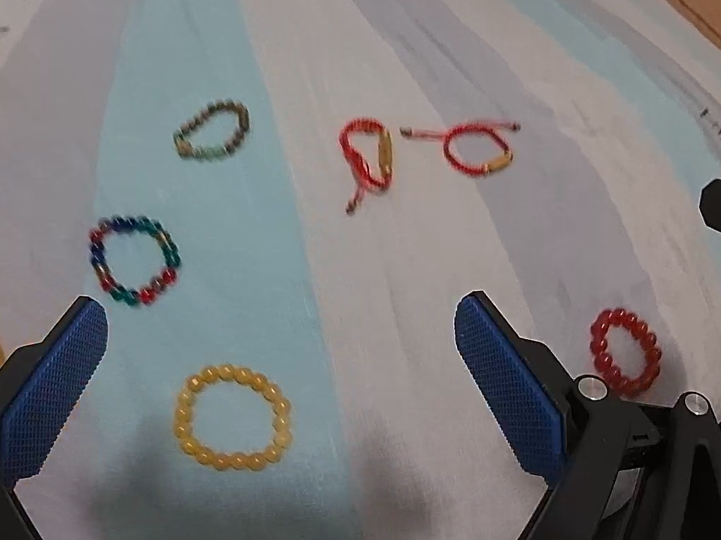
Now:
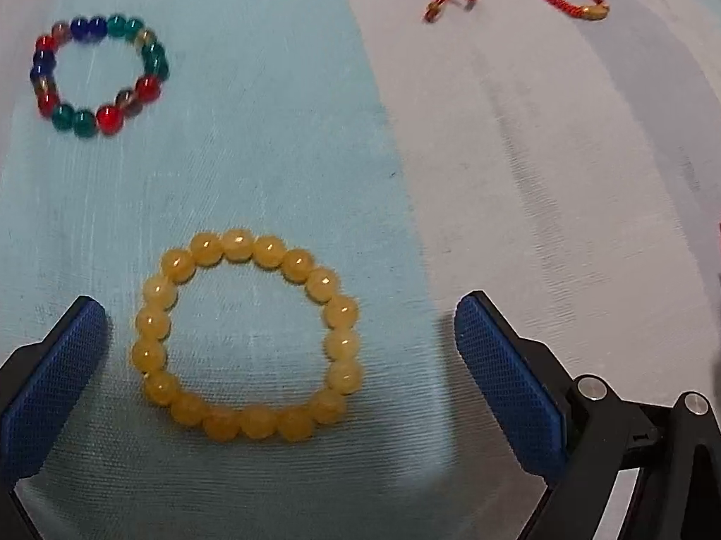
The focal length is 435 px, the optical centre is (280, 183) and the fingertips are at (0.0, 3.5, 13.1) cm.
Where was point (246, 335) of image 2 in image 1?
[232, 418]
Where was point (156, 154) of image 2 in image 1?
[177, 317]
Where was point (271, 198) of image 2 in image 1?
[244, 345]
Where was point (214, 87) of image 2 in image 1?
[209, 272]
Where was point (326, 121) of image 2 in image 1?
[277, 294]
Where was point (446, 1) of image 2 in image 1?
[364, 193]
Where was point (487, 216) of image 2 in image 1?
[377, 356]
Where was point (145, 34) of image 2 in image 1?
[163, 236]
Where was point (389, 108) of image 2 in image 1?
[316, 286]
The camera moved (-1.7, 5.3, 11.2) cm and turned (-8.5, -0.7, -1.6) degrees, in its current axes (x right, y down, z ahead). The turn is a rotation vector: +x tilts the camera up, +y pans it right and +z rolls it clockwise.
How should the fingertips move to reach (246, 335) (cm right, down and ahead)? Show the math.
Same point in image 1: (232, 418)
Lens distortion: too large to triangulate
Estimated depth ≈ 11.8 cm
Right of the camera ≈ -0.9 cm
Down from the camera ≈ 4.3 cm
Offset = (right, down, depth) - fingertips = (-0.9, 4.3, 11.8) - (0.0, 3.5, 13.1) = (-0.9, 0.8, -1.3) cm
If I closed now, would that point be between the fingertips? yes
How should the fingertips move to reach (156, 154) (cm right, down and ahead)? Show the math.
Same point in image 1: (177, 317)
Lens distortion: too large to triangulate
Estimated depth ≈ 14.5 cm
Right of the camera ≈ -4.3 cm
Down from the camera ≈ -1.0 cm
Offset = (right, down, depth) - fingertips = (-4.3, -1.0, 14.5) - (0.0, 3.5, 13.1) = (-4.3, -4.5, 1.4) cm
If I closed now, would that point be between the fingertips? no
